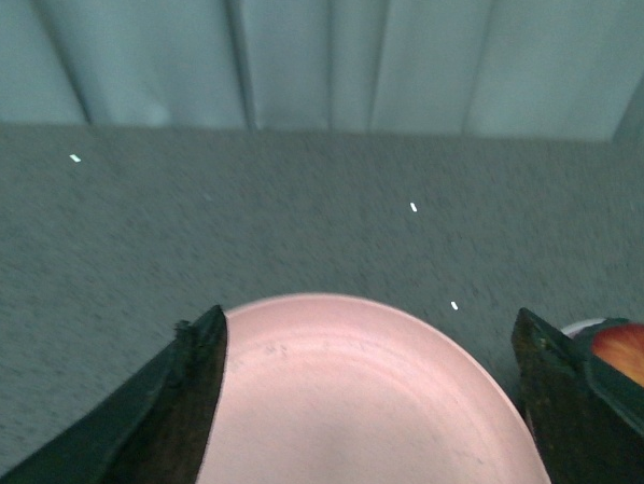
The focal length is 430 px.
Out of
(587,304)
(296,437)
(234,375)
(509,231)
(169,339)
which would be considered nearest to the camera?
(296,437)

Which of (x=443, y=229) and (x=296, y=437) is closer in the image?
(x=296, y=437)

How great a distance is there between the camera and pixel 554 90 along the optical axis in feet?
1.373

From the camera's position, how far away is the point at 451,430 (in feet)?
0.768

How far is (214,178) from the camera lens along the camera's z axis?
1.360ft

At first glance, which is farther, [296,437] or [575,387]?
[296,437]

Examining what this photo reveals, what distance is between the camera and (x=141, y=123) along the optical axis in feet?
1.600

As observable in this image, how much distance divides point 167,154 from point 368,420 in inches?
13.14

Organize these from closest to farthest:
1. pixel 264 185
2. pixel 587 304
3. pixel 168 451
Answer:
pixel 168 451 → pixel 587 304 → pixel 264 185

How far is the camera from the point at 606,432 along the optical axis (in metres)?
0.070

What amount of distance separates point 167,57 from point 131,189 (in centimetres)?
13.8

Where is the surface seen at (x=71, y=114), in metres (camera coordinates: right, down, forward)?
(-0.282, -0.143, 0.483)

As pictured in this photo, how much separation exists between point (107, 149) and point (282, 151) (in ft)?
0.606

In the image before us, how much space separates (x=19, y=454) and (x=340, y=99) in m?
0.387

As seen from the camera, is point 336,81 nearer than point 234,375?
No

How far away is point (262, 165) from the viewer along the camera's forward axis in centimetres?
43.0

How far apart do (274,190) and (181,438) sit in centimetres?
33.6

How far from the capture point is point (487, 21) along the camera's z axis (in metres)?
0.377

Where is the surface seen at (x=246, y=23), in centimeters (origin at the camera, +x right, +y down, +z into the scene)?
(-6.9, -19.8, 38.9)

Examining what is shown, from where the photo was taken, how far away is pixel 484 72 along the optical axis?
41.7cm

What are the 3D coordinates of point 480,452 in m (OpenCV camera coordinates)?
(0.083, 0.110, 0.223)

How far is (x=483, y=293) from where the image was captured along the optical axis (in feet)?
1.037

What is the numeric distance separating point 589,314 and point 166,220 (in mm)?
341
